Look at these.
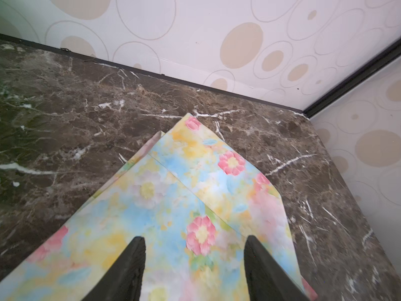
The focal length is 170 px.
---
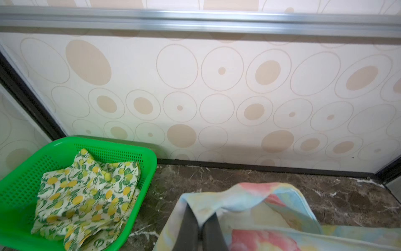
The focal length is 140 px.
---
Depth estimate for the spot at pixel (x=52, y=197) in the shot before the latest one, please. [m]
0.191 m.
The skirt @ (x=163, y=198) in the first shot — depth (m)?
0.246 m.
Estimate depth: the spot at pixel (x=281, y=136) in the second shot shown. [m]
0.469 m.
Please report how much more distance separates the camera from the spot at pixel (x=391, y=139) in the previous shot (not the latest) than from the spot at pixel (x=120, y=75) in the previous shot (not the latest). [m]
0.191 m.
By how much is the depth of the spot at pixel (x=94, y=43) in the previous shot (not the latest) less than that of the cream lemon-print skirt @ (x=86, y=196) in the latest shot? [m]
0.075 m.
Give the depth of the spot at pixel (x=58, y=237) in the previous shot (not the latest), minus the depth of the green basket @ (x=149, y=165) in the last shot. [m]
-0.254 m.
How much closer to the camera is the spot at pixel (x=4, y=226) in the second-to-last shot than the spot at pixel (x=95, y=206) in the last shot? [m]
0.230 m.
